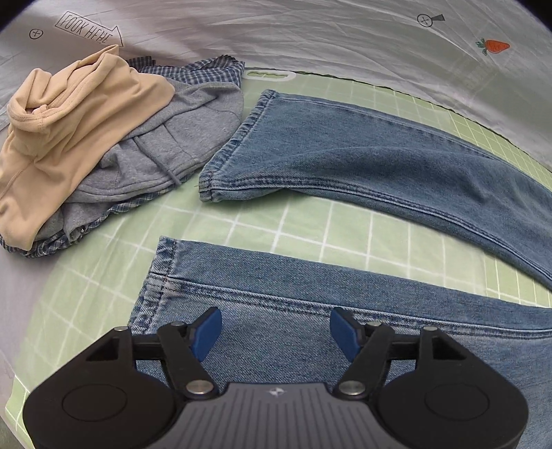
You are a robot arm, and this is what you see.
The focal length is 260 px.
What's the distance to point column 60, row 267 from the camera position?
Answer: About 196 mm.
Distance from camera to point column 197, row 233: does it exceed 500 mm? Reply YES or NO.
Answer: NO.
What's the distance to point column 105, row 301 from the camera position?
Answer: About 181 mm.
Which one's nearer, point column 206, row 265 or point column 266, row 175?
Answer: Point column 206, row 265.
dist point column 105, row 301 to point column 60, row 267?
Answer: About 81 mm.
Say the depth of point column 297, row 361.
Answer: About 157 mm.
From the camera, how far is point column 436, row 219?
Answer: About 208 mm.
